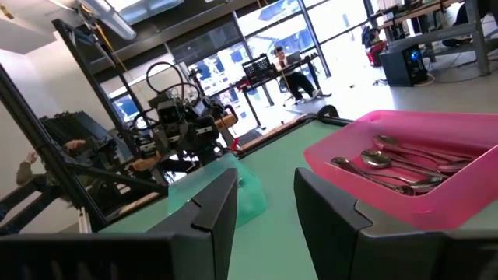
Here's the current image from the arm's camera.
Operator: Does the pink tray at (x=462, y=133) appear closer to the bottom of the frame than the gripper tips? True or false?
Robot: false
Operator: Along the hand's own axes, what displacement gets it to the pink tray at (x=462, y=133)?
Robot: right 299 mm, down 62 mm, forward 252 mm
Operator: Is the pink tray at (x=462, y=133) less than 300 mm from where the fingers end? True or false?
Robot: false
